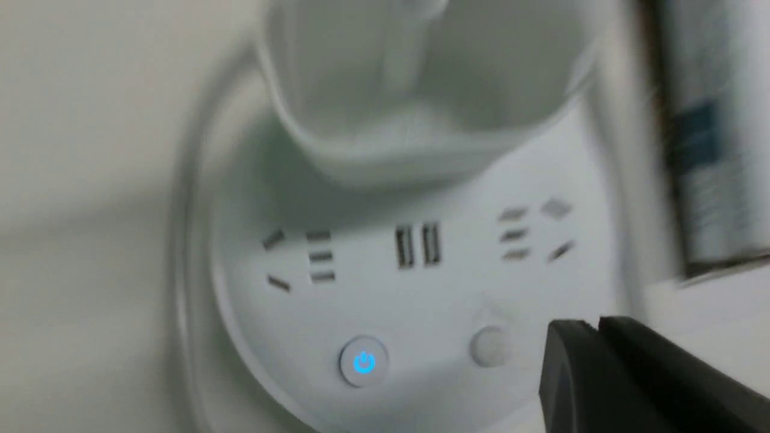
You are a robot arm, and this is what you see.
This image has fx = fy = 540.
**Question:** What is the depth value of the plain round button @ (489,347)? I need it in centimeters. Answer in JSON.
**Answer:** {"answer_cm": 18.6}

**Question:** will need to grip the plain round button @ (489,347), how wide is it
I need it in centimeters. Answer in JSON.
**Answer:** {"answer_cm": 1.4}

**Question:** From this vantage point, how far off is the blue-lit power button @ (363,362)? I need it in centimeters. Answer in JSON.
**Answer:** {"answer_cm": 18.1}

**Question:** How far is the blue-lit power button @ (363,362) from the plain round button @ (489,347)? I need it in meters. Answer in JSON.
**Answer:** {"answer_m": 0.043}

